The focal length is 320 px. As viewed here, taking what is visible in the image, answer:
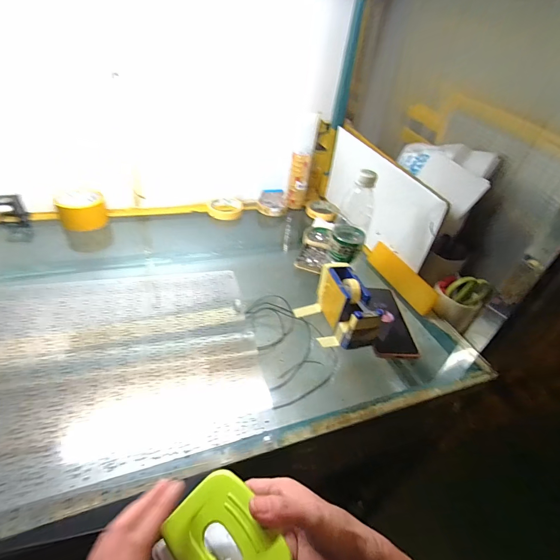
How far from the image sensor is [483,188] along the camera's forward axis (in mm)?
572

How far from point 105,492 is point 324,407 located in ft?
1.297

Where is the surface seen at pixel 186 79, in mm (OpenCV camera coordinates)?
(-247, -531, 852)

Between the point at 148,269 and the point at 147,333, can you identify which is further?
the point at 148,269

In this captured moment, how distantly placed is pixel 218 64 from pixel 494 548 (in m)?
1.328

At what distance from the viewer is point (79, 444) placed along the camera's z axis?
35.9cm

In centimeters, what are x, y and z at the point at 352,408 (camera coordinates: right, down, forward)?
(10.0, 17.6, 44.1)

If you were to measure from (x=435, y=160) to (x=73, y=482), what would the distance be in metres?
0.778

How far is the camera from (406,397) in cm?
46.9

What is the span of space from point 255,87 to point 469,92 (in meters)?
0.515

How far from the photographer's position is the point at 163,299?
554 millimetres

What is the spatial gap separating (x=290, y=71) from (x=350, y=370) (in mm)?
754

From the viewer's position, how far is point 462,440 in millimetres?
763

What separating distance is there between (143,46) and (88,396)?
82.8cm

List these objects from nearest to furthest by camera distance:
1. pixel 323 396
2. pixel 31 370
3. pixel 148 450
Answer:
pixel 148 450, pixel 31 370, pixel 323 396

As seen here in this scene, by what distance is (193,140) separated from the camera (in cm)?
93.4

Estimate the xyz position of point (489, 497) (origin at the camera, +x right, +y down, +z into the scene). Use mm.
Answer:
(463, 481, 710)

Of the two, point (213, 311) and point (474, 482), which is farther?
point (474, 482)

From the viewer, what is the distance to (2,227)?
71.4 centimetres

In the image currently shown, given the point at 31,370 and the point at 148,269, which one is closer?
the point at 31,370

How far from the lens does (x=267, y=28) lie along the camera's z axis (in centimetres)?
79.2

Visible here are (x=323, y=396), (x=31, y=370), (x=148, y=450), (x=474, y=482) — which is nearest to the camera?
(x=148, y=450)

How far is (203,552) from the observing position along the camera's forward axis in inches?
9.80
